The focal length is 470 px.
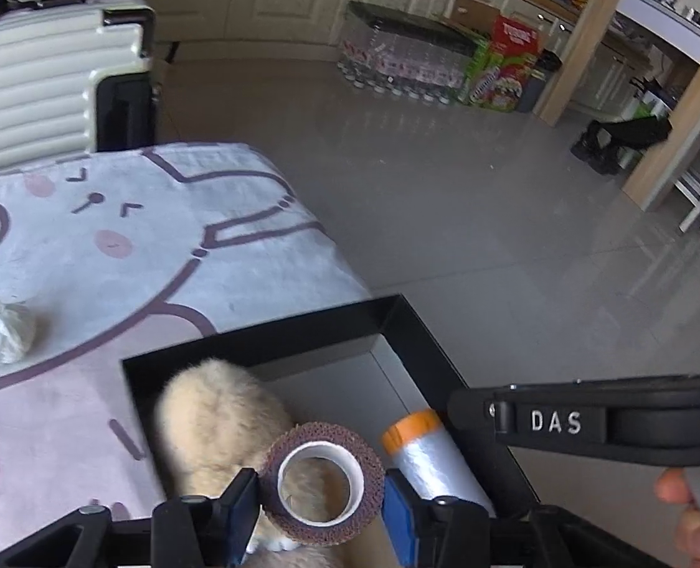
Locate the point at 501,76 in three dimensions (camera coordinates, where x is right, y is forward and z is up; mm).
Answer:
(485, 1336, 681)

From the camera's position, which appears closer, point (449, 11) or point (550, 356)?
point (550, 356)

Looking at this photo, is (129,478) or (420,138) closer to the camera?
(129,478)

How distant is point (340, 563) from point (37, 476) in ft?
0.635

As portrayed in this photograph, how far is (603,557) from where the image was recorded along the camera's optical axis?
0.227 ft

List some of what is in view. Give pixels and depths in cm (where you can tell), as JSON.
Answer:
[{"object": "tiled floor", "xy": [509, 217], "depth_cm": 107.0}, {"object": "open black box", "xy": [260, 332]}, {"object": "brown tape roll", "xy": [322, 481]}, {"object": "bear-print tablecloth", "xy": [123, 267], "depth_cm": 36.6}, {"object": "beige plush toy", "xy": [217, 416], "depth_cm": 20.6}]

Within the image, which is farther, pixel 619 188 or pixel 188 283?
pixel 619 188

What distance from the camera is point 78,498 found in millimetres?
222

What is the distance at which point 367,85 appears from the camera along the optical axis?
138.4 centimetres

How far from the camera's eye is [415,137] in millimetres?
1220

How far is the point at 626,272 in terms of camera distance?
112.7 cm

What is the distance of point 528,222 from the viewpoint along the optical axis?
3.570 feet

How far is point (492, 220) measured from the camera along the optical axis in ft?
3.370

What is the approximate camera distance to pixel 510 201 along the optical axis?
1132 millimetres

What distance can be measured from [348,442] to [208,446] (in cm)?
9.9

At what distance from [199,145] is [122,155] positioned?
0.313 feet

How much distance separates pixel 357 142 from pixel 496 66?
60.3 centimetres

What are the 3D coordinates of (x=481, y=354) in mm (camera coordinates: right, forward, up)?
(210, 718, -107)
